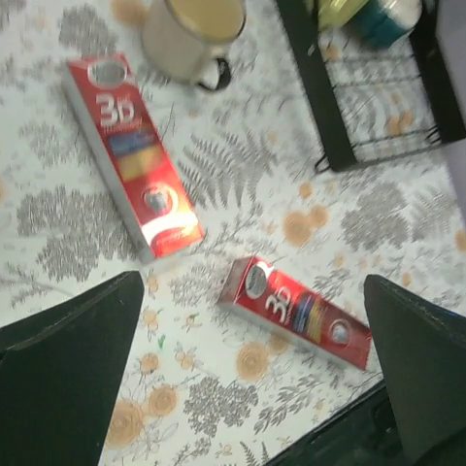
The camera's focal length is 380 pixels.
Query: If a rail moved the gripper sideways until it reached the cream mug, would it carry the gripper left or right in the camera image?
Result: left
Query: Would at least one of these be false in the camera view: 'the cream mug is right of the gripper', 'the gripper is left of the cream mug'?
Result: yes
